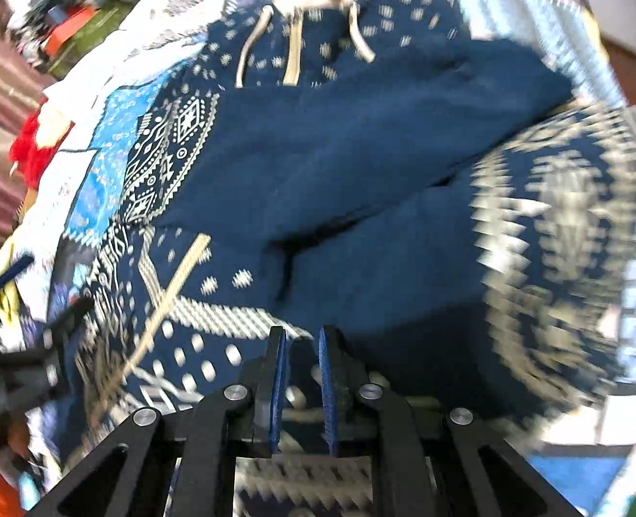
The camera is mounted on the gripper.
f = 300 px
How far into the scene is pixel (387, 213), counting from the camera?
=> 13.6 cm.
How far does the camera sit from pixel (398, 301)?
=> 12.3 cm.
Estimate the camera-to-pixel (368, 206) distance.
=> 13.9 cm.
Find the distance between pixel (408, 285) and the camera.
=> 12.2 cm.
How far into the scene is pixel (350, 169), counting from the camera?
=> 13.9 cm.
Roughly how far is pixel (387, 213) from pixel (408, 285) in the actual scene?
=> 3.6 cm.
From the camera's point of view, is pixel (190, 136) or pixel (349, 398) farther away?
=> Pixel (190, 136).
